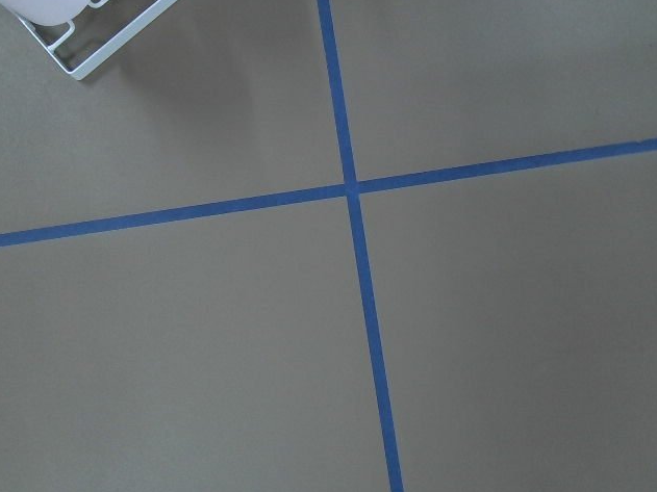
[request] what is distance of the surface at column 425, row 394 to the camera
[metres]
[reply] 0.381 m
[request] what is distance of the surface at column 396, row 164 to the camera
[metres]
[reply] 0.387 m
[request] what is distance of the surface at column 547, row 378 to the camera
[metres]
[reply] 0.381 m
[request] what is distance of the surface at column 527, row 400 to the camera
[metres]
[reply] 0.381 m
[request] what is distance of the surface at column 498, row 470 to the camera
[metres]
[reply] 0.379 m
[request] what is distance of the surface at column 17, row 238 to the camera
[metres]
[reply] 0.385 m
